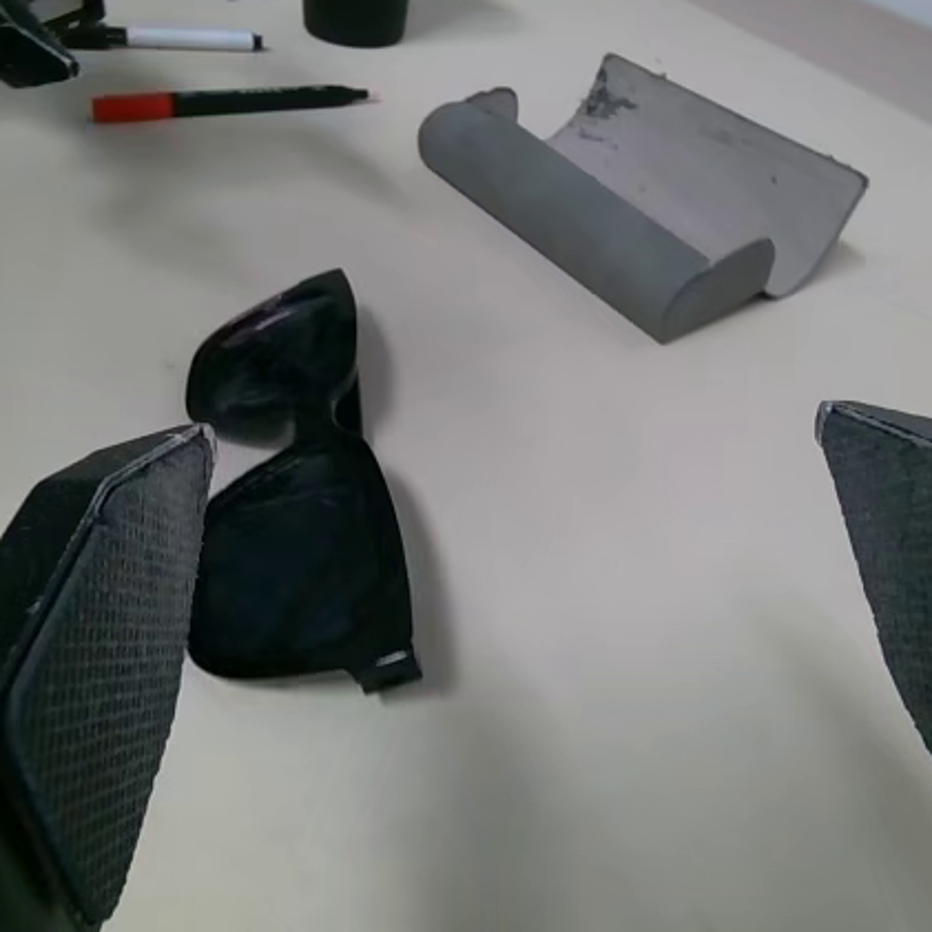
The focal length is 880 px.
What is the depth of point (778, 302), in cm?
33.8
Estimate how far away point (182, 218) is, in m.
0.335
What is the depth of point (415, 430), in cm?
25.8
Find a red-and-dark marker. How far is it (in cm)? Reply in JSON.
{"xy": [222, 98], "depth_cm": 40.9}
